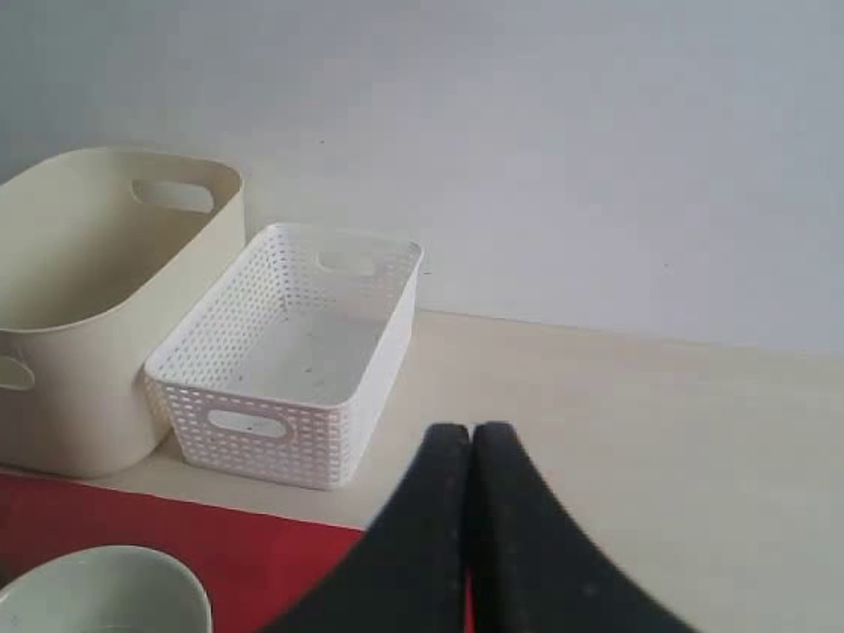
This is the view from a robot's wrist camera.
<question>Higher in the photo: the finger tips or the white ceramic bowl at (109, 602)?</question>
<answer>the finger tips</answer>
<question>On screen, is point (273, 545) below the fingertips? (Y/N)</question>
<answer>Y</answer>
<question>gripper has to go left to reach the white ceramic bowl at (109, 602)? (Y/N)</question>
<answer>Y</answer>
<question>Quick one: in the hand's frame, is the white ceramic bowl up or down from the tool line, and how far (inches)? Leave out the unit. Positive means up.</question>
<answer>-9.8</answer>
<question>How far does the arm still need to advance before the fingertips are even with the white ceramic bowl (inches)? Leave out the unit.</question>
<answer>9.1</answer>
